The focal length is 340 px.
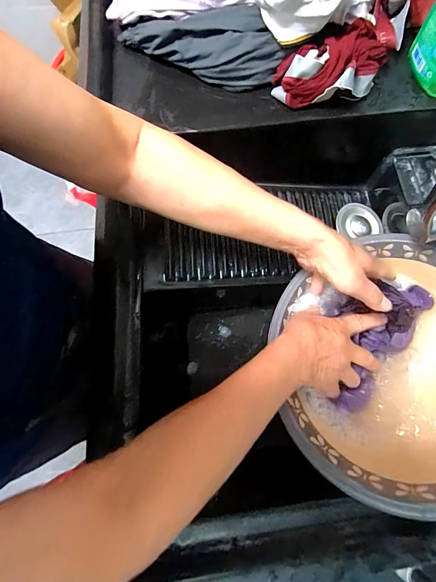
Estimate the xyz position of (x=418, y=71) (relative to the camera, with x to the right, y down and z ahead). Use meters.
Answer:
(0.275, -0.302, 0.381)

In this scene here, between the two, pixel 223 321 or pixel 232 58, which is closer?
pixel 232 58

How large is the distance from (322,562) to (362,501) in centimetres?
6.7

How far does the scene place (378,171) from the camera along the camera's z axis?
51.7 cm

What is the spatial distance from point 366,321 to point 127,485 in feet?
1.115

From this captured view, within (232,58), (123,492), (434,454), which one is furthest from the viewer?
(434,454)

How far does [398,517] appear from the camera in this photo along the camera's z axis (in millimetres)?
390

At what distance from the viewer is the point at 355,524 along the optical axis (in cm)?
39.5

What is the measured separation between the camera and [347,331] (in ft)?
1.475

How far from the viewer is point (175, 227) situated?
0.477 m

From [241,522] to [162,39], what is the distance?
580 mm

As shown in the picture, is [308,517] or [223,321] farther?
[223,321]

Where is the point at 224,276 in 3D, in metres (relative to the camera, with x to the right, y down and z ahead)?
(0.014, -0.031, 0.500)

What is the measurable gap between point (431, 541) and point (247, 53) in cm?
58.2

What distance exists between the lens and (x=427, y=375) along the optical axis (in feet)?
1.565

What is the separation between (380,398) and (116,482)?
0.357m

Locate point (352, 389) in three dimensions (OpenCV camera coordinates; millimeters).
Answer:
(195, 129, 494)

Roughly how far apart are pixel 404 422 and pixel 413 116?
42.3 centimetres

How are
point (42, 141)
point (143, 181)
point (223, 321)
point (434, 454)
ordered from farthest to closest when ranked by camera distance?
point (223, 321) → point (434, 454) → point (143, 181) → point (42, 141)

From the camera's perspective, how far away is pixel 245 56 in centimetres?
37.9

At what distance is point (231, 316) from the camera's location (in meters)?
0.634

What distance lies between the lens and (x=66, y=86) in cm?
26.1

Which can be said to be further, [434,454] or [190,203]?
[434,454]
